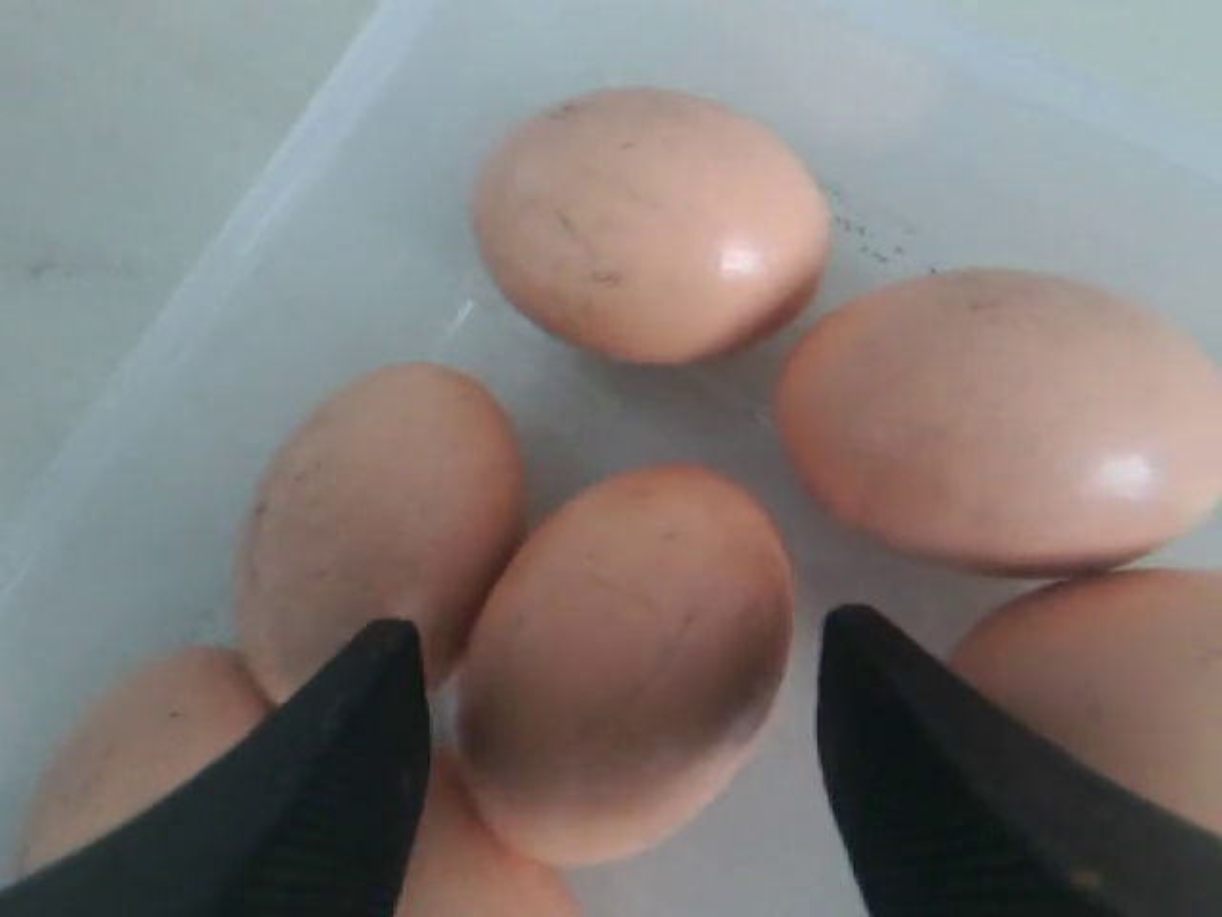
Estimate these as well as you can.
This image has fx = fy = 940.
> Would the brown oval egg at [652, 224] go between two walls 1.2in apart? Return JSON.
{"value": false}
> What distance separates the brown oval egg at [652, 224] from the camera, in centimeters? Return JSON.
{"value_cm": 13.5}
